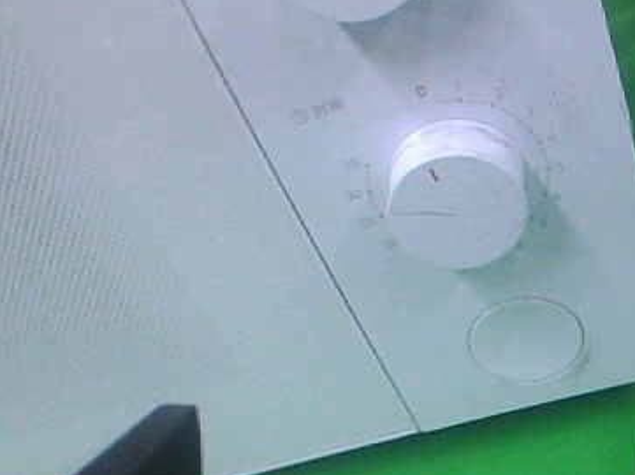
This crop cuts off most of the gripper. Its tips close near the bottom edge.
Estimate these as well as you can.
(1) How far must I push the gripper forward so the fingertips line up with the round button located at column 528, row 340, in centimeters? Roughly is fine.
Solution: Roughly 14 cm.
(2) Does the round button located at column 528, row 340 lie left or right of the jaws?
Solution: Right for the round button located at column 528, row 340.
